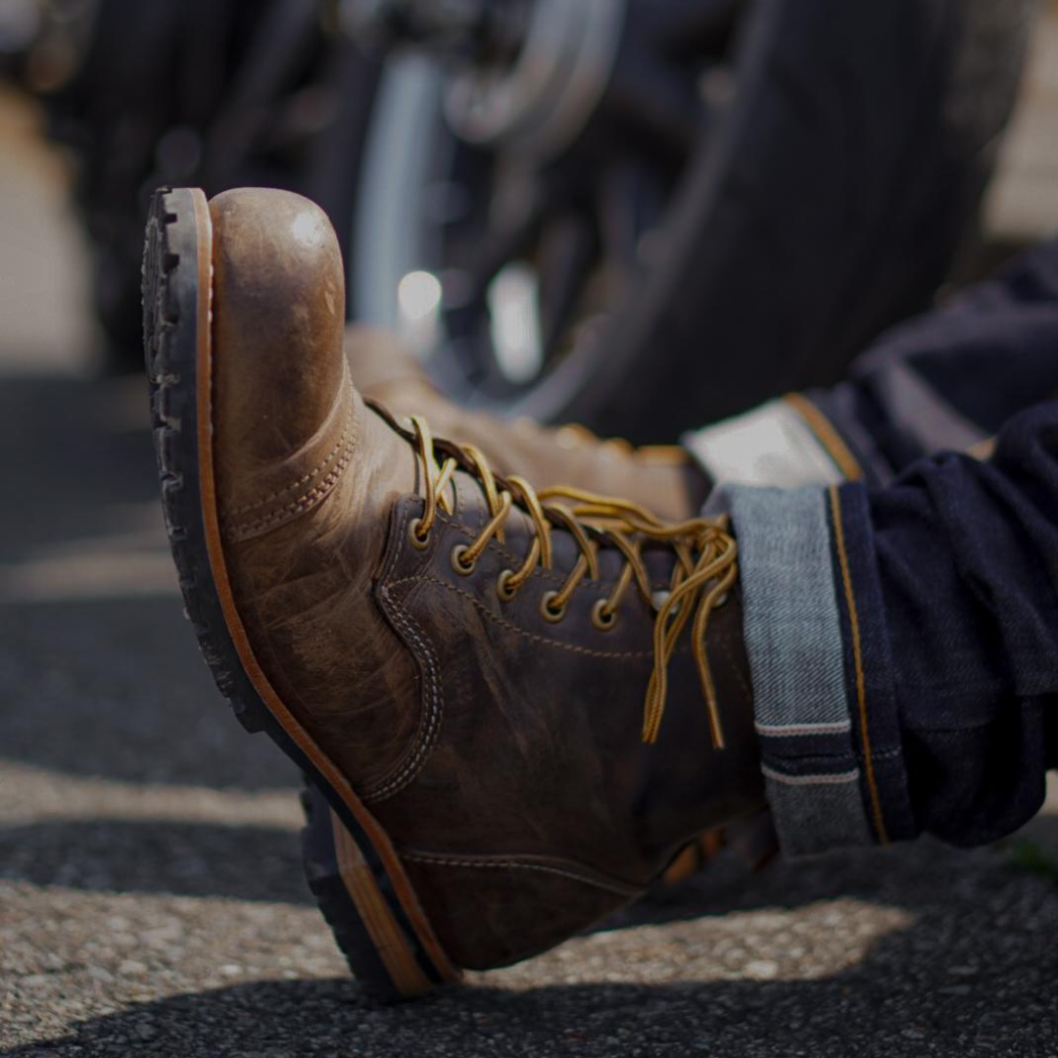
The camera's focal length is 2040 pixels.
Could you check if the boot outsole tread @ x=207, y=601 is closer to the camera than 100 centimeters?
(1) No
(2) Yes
(2) Yes
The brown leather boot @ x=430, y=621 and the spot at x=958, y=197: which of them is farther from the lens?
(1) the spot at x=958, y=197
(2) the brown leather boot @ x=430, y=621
(1) the spot at x=958, y=197
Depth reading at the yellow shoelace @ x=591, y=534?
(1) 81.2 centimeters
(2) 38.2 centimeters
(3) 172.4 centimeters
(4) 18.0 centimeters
(1) 81.2 centimeters
